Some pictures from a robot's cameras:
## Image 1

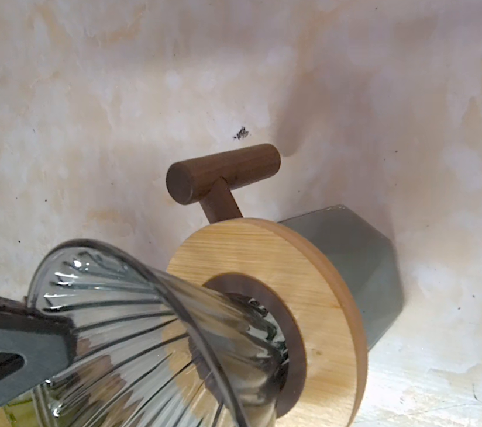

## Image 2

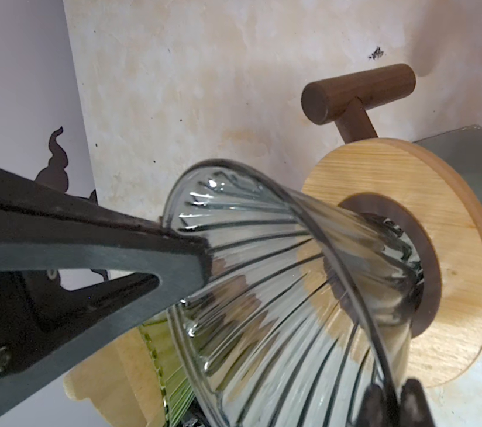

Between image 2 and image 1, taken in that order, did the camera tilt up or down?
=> up
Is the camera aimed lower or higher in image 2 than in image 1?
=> lower
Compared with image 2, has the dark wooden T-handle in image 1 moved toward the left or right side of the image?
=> left
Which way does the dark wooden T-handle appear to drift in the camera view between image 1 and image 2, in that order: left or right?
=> right
